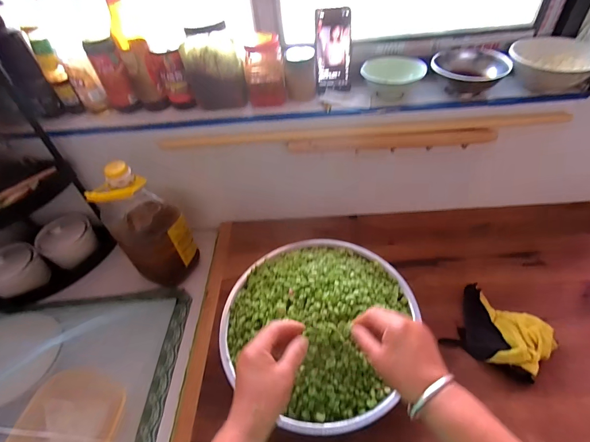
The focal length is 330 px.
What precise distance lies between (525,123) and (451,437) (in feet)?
2.081

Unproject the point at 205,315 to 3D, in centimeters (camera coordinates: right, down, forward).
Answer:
(-19.7, 20.8, 72.6)

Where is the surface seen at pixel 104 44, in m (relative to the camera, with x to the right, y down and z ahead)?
(-0.379, -0.353, 0.657)

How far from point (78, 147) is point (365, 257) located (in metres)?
0.668

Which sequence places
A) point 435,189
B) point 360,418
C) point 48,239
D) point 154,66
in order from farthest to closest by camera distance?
point 48,239
point 435,189
point 154,66
point 360,418

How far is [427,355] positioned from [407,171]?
0.485 meters

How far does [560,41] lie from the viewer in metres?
0.671

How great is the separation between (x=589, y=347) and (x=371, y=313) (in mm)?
528

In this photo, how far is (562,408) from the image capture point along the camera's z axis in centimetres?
53.6

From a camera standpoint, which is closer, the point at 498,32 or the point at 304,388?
the point at 304,388

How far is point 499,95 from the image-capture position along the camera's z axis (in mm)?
690

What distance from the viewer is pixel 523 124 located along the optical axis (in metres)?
0.662

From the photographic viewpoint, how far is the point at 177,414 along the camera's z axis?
2.001ft

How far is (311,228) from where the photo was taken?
865 millimetres

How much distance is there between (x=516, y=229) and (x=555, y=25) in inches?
17.67

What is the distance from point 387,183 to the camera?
0.745 m

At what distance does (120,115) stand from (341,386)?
714 millimetres

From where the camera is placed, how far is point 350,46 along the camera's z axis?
26.97 inches

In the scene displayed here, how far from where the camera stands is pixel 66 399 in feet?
1.950

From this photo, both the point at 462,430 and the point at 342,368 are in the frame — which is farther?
the point at 342,368

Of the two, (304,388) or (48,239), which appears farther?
(48,239)

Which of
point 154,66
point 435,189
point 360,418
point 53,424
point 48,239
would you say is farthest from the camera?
point 48,239

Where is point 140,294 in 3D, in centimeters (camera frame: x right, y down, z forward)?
(-37.4, 17.8, 80.6)
